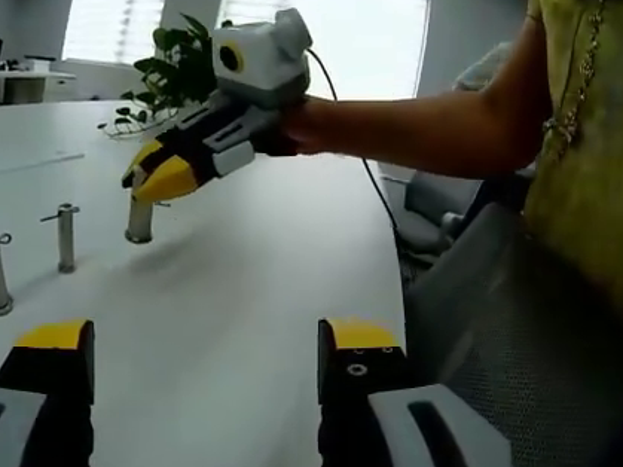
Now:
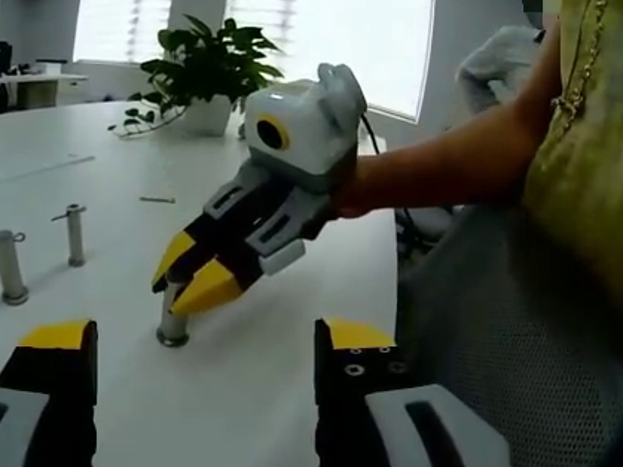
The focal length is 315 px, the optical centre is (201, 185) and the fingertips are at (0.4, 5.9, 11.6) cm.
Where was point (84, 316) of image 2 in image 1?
[79, 316]
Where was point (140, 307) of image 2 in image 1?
[135, 313]
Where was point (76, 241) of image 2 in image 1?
[67, 245]
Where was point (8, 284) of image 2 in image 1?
out of view
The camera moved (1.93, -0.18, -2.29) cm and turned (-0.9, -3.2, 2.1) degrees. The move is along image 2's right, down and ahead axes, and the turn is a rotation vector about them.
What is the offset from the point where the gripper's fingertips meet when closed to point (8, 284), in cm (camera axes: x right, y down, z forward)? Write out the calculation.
In image 1: out of view, so can't triangulate
Depth ≈ 21.8 cm
Right of the camera ≈ -16.3 cm
Down from the camera ≈ 8.3 cm
Offset = (right, down, depth) − fingertips = (-16.3, 8.3, 21.8) − (0.4, 5.9, 11.6) = (-16.7, 2.4, 10.2) cm
Between the fingers? no
